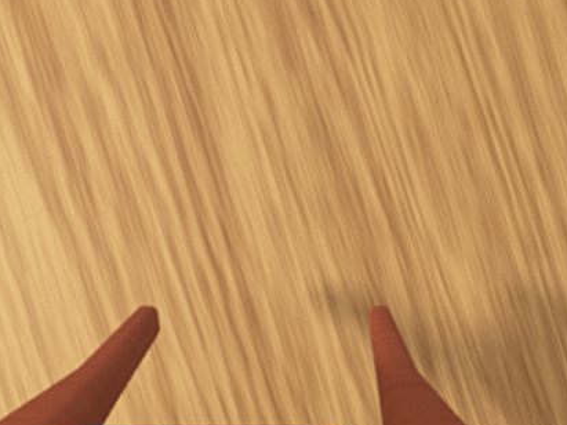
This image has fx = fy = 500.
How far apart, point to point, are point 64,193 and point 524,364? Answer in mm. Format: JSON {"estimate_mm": 214}
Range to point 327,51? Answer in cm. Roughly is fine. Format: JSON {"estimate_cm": 22}
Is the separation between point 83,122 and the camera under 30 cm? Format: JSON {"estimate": true}
